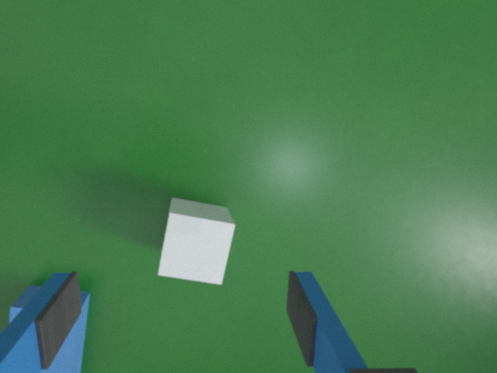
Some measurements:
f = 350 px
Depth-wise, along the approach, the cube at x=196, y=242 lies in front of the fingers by 3.2 inches.
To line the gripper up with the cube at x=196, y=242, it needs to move 0.1 inches to the right.
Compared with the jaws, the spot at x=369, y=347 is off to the right.
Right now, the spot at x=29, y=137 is 6.9 inches from the gripper tips.
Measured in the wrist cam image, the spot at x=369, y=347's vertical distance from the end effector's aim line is 5.4 inches down.
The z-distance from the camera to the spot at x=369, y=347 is 12.1 inches.
